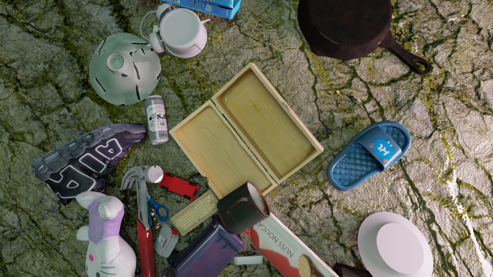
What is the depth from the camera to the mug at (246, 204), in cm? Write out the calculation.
Opposite edges: (221, 220), (263, 195)
Real size parallel to the image plane ~ 9.9 cm
Size in pixels = sqrt((263 - 221)**2 + (220 - 195)**2) = 49 px
Focal length ~ 350 px
Depth = focal length * real size / size in pixels = 350 * 9.9 / 49 = 70.7 cm
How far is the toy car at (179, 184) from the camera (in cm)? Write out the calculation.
Opposite edges: (162, 179), (197, 193)
Real size parallel to the image plane ~ 8.6 cm
Size in pixels = sqrt((197 - 162)**2 + (193 - 179)**2) = 38 px
Depth = focal length * real size / size in pixels = 350 * 8.6 / 38 = 79.2 cm
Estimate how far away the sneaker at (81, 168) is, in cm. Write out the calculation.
Opposite edges: (39, 178), (145, 126)
Real size parallel to the image plane ~ 25.7 cm
Size in pixels = sqrt((145 - 39)**2 + (178 - 126)**2) = 118 px
Depth = focal length * real size / size in pixels = 350 * 25.7 / 118 = 76.2 cm
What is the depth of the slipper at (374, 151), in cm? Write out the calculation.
Opposite edges: (329, 181), (405, 127)
Real size parallel to the image plane ~ 20.9 cm
Size in pixels = sqrt((405 - 329)**2 + (181 - 127)**2) = 93 px
Depth = focal length * real size / size in pixels = 350 * 20.9 / 93 = 78.7 cm
